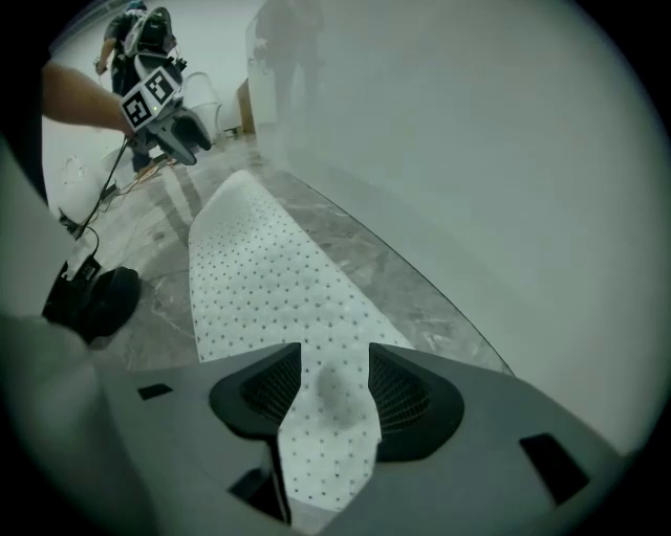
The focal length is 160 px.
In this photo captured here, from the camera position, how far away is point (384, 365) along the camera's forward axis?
8.7 centimetres

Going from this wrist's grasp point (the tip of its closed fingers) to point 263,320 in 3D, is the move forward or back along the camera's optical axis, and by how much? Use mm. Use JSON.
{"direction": "forward", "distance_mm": 47}

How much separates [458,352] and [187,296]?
359 mm

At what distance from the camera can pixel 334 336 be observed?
0.15m

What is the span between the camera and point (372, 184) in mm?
219

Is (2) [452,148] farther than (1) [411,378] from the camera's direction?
Yes

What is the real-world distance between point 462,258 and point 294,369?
202 millimetres

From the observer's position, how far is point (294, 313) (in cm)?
16.0

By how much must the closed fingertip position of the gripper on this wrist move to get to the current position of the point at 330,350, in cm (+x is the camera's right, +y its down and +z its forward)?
(0.5, 2.9, 3.8)

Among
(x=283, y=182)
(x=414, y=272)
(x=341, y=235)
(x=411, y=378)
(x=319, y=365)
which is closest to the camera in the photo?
(x=411, y=378)

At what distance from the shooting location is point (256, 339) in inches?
5.69

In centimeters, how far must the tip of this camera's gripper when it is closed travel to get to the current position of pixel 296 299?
7.3

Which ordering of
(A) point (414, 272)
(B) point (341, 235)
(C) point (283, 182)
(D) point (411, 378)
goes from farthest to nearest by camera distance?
(C) point (283, 182)
(B) point (341, 235)
(A) point (414, 272)
(D) point (411, 378)

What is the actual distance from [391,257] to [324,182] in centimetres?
21.4

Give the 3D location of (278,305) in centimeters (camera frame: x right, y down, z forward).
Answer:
(-5.9, 4.2, 16.4)

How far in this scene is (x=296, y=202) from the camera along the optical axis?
1.054 feet

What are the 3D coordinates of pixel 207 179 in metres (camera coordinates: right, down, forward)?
(-0.455, -0.315, 0.443)

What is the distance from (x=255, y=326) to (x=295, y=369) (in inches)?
2.97

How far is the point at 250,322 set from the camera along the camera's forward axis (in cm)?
15.2

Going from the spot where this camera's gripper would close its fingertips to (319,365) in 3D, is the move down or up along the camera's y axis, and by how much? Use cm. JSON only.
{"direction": "down", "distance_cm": 4.4}

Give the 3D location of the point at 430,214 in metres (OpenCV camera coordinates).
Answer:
(0.116, -0.062, 0.166)

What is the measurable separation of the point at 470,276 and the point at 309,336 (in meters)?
0.19

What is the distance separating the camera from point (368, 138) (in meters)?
0.18

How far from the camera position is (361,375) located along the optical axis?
13.3 centimetres

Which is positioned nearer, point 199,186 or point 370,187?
point 370,187

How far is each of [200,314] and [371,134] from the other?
0.32 metres
